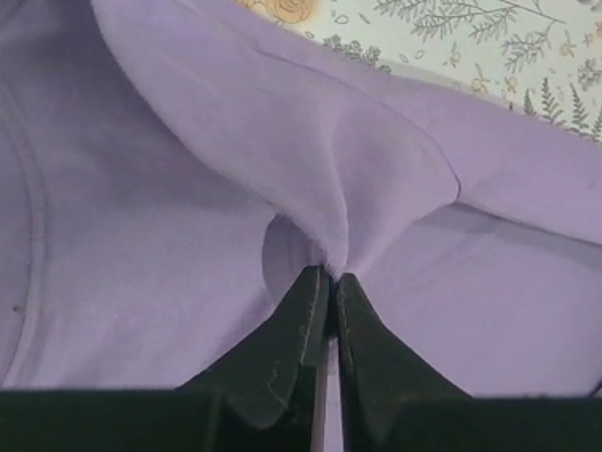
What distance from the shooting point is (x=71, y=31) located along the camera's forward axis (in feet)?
0.904

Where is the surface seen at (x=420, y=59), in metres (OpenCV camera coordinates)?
(0.074, -0.102, 0.377)

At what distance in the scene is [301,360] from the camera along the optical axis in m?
0.089

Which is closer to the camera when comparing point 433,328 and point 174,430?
point 174,430

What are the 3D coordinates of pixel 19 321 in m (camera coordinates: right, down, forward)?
(-0.133, 0.045, 0.304)

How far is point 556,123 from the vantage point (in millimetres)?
452

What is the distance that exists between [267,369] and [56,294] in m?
0.251

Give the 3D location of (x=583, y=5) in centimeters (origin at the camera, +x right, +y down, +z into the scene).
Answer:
(20.4, -15.9, 43.4)

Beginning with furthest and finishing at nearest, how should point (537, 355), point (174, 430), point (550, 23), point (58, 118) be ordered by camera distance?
point (537, 355)
point (550, 23)
point (58, 118)
point (174, 430)

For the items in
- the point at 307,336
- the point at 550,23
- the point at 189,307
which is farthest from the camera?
the point at 550,23

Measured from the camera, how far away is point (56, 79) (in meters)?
0.280

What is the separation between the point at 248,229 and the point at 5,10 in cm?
15.5

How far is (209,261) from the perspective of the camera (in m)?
0.342

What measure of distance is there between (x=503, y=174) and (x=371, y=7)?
0.123 metres

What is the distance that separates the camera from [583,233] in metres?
0.442

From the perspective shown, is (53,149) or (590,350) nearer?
(53,149)

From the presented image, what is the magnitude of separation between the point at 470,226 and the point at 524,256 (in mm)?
71

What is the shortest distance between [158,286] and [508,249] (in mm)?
262

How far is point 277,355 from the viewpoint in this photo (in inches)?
3.56

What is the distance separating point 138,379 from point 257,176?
0.595ft

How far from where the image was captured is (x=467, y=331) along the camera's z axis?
462 mm

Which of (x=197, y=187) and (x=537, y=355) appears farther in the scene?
(x=537, y=355)

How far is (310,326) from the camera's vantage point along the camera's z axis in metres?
0.103
